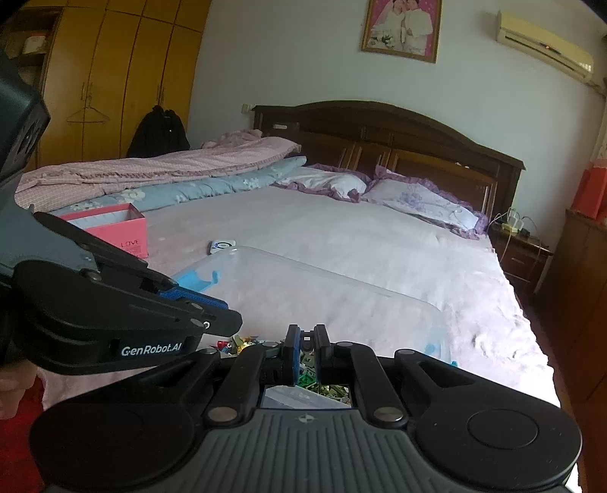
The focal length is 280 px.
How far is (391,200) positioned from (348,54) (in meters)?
1.254

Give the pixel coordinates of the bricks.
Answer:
(242, 341)

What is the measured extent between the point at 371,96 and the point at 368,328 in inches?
77.58

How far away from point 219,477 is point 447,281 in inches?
31.94

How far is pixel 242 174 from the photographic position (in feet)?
4.801

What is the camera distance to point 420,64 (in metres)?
1.515

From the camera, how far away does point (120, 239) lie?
504 millimetres

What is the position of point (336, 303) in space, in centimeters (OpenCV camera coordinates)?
(3.6, 4.8, 34.0)

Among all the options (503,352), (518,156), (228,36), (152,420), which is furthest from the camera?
(228,36)

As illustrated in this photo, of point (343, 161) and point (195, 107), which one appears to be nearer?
point (343, 161)

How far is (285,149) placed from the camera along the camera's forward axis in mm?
1786

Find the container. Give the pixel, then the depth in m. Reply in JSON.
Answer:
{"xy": [335, 310], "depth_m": 0.341}

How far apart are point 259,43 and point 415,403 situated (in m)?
2.795

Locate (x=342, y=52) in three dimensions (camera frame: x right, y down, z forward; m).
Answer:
(0.275, -1.631, 1.718)

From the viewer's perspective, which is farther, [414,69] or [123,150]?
[123,150]

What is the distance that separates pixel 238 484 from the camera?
0.035 metres

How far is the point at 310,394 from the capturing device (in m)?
0.161

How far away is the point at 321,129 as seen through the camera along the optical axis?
1.974m

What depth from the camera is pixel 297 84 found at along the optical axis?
1.955 m
